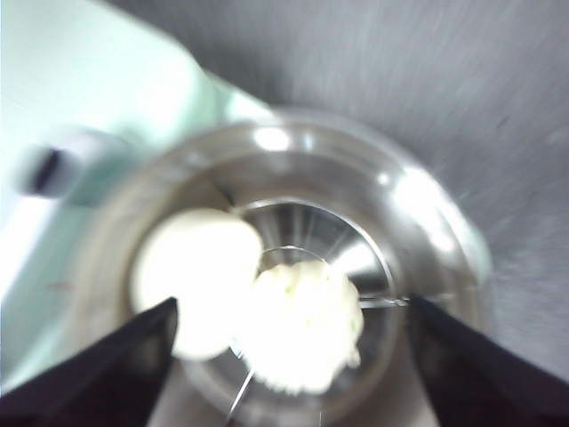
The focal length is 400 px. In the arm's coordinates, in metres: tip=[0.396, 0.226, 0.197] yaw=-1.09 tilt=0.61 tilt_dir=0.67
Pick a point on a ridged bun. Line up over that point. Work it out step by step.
Ridged bun: pixel (307, 324)
Going straight down, the gripper lands at: (305, 307)
Error right in the picture ≈ 0.000 m
Error up in the picture ≈ -0.006 m
Picture right, in the arm's axes = (cos(yaw), sin(yaw)) = (cos(-1.09), sin(-1.09)) = (0.462, -0.887)
Picture up, in the arm's axes = (-sin(yaw), cos(yaw)) = (0.887, 0.462)
Move = error right × picture right + error up × picture up = 0.000 × (0.462, -0.887) + (-0.006) × (0.887, 0.462) = (-0.005, -0.003) m
Target = tip + move = (0.396, 0.226) + (-0.005, -0.003) = (0.391, 0.223) m
Distance to move = √((-0.005)² + (-0.003)²) = 0.006 m
Lined up before the move (within 0.02 m)? 0.006 < 0.02, so yes
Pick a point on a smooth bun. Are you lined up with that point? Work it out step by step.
Smooth bun: pixel (199, 275)
Going straight down, the gripper lands at: (305, 307)
Error right in the picture ≈ -0.041 m
Error up in the picture ≈ 0.012 m
Picture right, in the arm's axes = (cos(yaw), sin(yaw)) = (cos(-1.09), sin(-1.09)) = (0.462, -0.887)
Picture up, in the arm's axes = (-sin(yaw), cos(yaw)) = (0.887, 0.462)
Move = error right × picture right + error up × picture up = -0.041 × (0.462, -0.887) + 0.012 × (0.887, 0.462) = (-0.008, 0.042) m
Target = tip + move = (0.396, 0.226) + (-0.008, 0.042) = (0.388, 0.268) m
Distance to move = √((-0.008)² + 0.042²) = 0.043 m
Lined up (within 0.02 m)? 0.043 ≥ 0.02, so no
